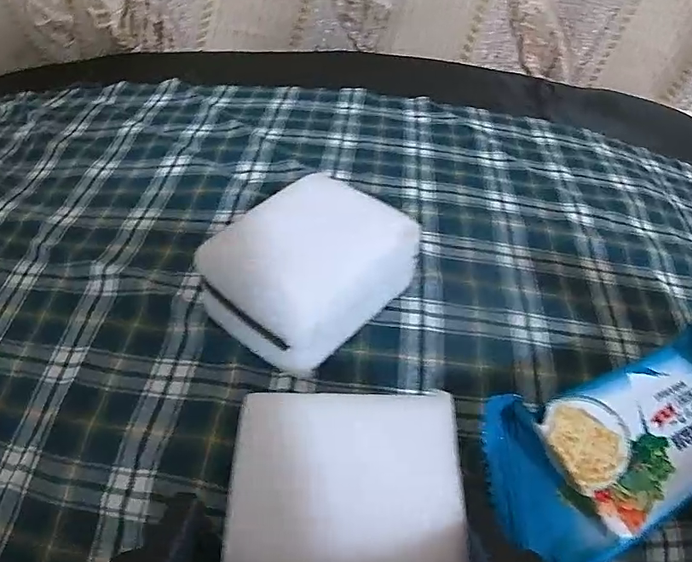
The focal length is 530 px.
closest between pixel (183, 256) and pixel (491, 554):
pixel (491, 554)
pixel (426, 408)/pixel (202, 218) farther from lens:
pixel (202, 218)
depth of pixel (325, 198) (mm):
172
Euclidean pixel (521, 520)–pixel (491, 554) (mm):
37
